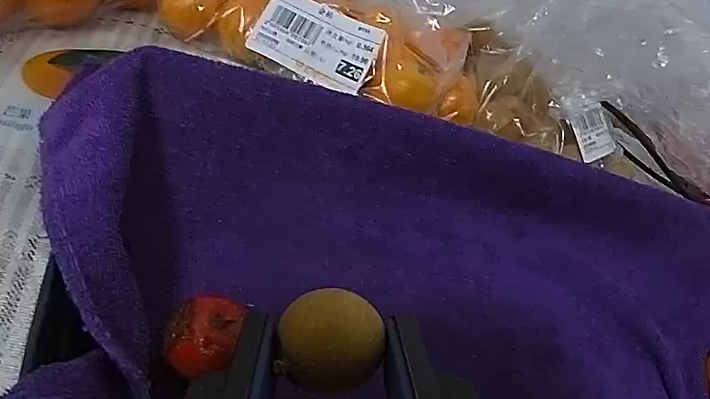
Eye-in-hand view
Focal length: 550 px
To move the view from the small red fruit at pixel (204, 335) over to the small brownish-green fruit at pixel (332, 340), should the frame pan right or left? right
In the picture, if the small red fruit at pixel (204, 335) slid a little to the left, would the sideways gap between the small red fruit at pixel (204, 335) and the small brownish-green fruit at pixel (332, 340) widen? yes
